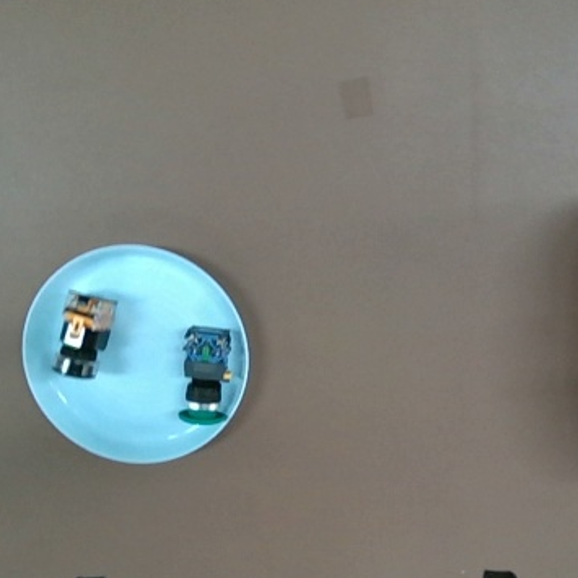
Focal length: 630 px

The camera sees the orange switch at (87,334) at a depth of 49.1 centimeters.
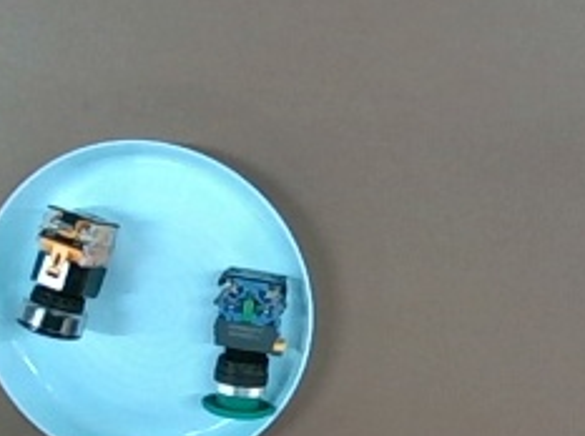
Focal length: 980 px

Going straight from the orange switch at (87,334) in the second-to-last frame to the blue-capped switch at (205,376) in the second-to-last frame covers 9.7 centimeters.
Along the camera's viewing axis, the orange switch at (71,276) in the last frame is 50.1 centimeters out.
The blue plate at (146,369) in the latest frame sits 54.6 centimeters from the camera.
